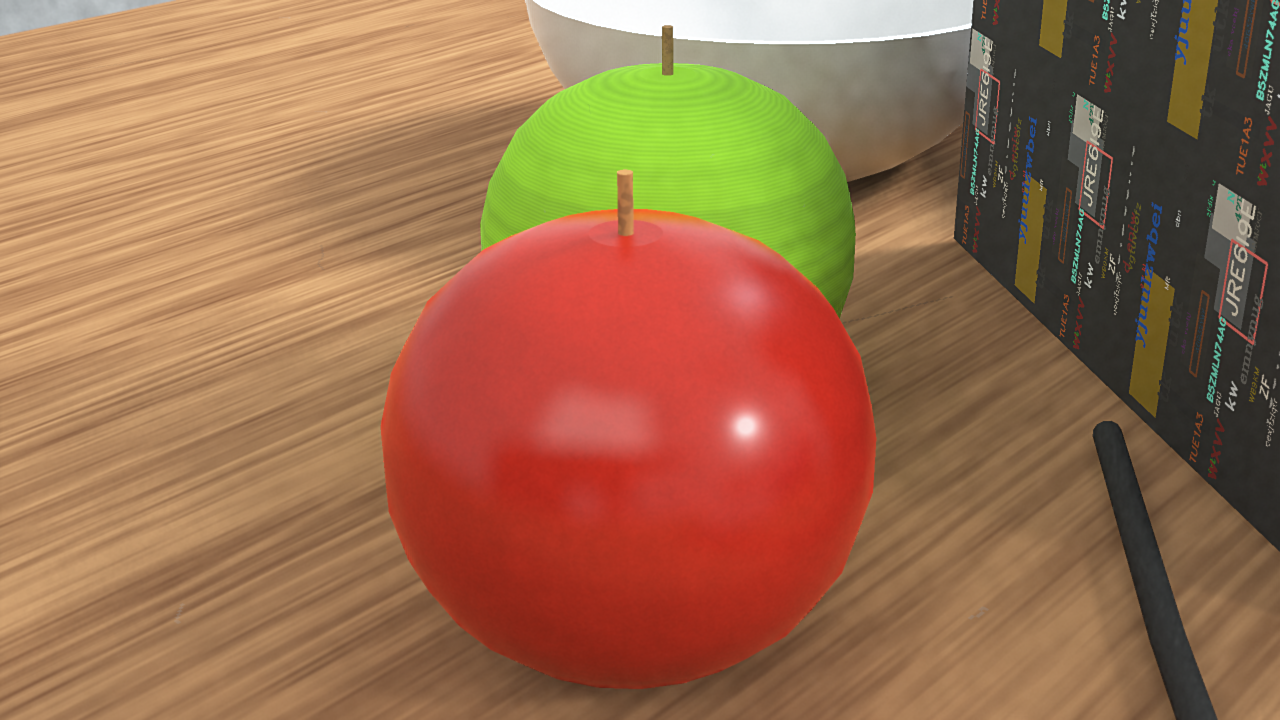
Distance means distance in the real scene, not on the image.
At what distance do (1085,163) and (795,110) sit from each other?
7.8cm

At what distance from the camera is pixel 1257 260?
0.30 m

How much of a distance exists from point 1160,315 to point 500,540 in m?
0.17

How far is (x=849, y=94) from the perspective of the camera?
17.34 inches

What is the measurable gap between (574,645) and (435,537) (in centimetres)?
2.7

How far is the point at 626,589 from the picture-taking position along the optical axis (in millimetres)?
233

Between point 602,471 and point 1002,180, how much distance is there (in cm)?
22.4

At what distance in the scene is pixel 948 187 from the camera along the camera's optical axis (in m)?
0.50

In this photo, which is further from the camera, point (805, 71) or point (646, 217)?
point (805, 71)

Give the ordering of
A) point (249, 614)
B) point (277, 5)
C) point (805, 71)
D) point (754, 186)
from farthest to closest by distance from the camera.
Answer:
point (277, 5) → point (805, 71) → point (754, 186) → point (249, 614)

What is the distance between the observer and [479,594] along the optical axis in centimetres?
24.3

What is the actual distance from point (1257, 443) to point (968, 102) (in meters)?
0.16

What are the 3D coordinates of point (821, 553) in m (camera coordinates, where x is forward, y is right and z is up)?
(0.246, 0.028, -0.030)

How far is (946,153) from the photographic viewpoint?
527 millimetres

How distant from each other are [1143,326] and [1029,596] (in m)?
0.09

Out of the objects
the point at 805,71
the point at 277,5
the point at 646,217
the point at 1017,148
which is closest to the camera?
the point at 646,217

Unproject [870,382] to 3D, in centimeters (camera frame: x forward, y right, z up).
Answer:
(37.5, 5.5, -0.5)

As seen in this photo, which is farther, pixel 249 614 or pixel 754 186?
pixel 754 186

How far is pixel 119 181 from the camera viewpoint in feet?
1.67

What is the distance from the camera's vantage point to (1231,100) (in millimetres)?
308

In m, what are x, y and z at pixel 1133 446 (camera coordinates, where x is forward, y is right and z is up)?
(0.346, 0.108, -0.019)

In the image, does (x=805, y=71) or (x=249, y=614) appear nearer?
(x=249, y=614)

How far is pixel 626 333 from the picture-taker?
233 millimetres
